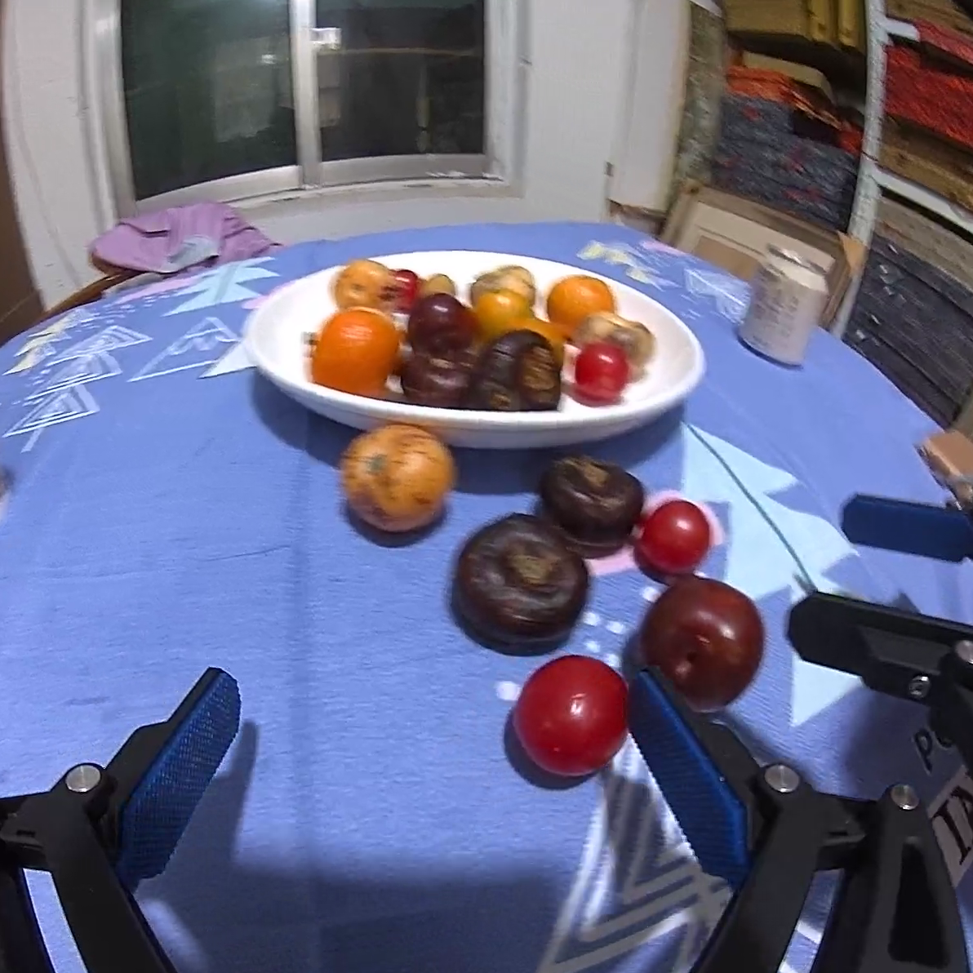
Side to side, the width of the dark brown fruit at 518,579 is about 40 millimeters.
Of the purple garment and the white plate, the one farther from the camera is the purple garment.
